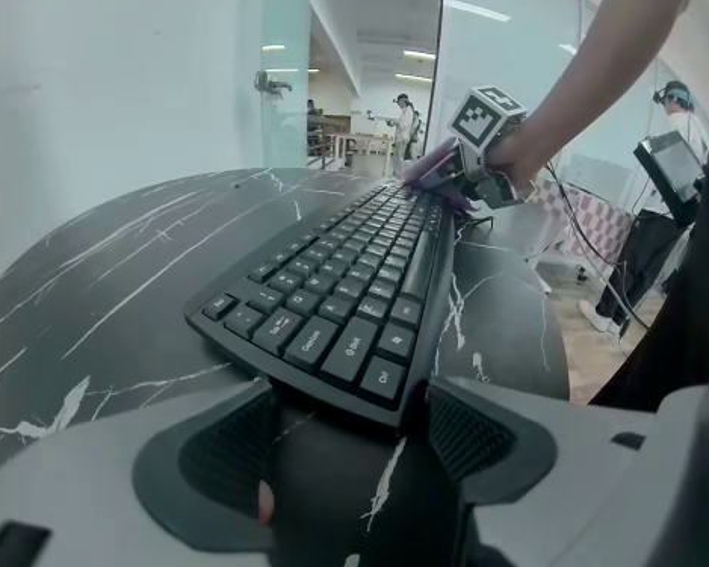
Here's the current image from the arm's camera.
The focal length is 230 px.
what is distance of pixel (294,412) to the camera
Along the camera's viewing axis, pixel (294,412) is 0.09 m out.
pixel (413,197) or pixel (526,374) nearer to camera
The nearer to the camera, of pixel (413,197) and pixel (526,374), is pixel (526,374).
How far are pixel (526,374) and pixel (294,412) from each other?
The estimated distance from pixel (294,412) to pixel (526,374) is 0.13 m.
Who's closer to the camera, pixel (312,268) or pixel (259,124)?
Of pixel (312,268) and pixel (259,124), the lower depth value goes to pixel (312,268).
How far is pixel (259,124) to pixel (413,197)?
Pixel (259,124) and pixel (413,197) are 0.80 m apart.
